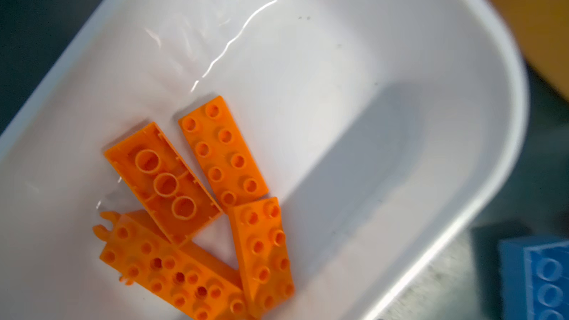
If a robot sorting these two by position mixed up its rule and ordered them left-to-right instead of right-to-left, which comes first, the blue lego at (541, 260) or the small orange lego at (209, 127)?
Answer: the small orange lego
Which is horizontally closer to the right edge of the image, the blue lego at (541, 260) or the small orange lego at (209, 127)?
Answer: the blue lego
